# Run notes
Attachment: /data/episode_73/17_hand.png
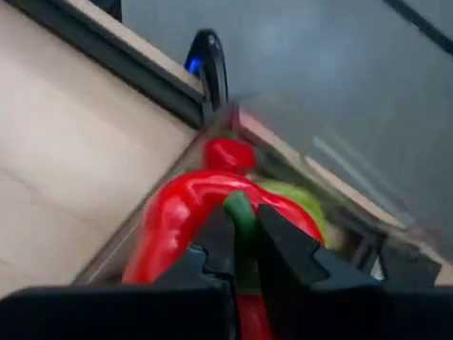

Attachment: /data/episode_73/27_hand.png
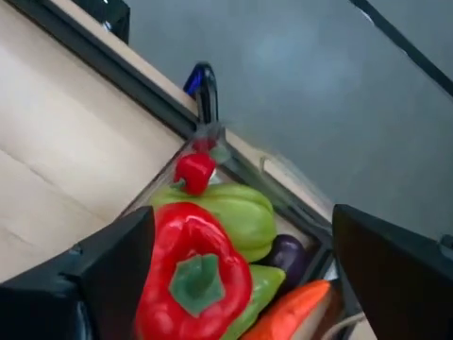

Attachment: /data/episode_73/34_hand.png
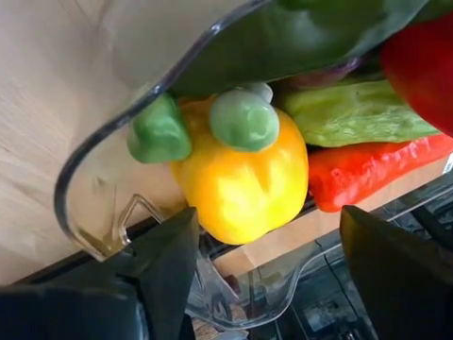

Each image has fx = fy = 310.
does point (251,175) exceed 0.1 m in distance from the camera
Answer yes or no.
yes
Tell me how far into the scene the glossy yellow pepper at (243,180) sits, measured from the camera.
0.142 m
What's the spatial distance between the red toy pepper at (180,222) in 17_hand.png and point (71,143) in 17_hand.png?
0.151 m
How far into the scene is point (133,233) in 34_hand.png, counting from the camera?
0.253 m
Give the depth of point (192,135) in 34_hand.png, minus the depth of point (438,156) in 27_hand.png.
-1.366 m
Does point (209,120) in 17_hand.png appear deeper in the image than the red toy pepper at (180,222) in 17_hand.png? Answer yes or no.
yes
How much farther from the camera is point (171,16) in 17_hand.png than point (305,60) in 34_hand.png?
1.056 m
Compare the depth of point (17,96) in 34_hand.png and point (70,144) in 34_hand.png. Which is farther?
point (70,144) in 34_hand.png
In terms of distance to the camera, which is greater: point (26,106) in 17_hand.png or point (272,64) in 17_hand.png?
point (272,64) in 17_hand.png
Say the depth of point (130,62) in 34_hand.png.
0.164 m
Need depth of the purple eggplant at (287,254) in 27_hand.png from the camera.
0.281 m
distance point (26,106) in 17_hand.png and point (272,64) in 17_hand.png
1.125 m
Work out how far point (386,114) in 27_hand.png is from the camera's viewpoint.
1.430 m
